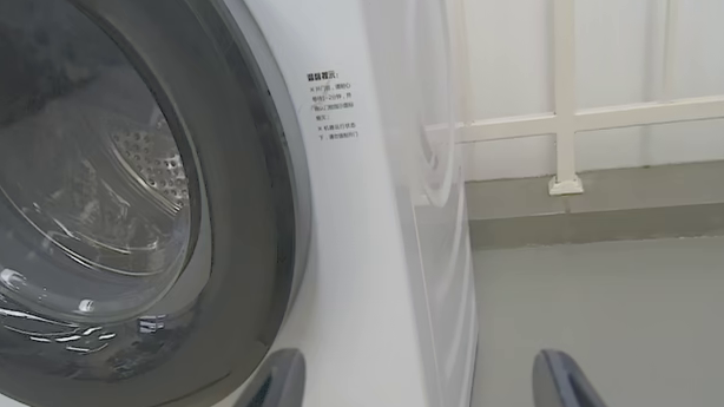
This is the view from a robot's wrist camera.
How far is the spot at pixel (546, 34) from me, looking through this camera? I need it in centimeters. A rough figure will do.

About 106 cm.

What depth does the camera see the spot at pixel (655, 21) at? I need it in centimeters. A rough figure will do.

About 103 cm.

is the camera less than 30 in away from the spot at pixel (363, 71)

Yep.

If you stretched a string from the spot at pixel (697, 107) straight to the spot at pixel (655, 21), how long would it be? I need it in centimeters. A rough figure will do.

About 17 cm.

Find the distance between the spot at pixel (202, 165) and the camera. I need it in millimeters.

About 406 mm.

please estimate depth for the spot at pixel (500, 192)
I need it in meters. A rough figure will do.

About 1.19 m.

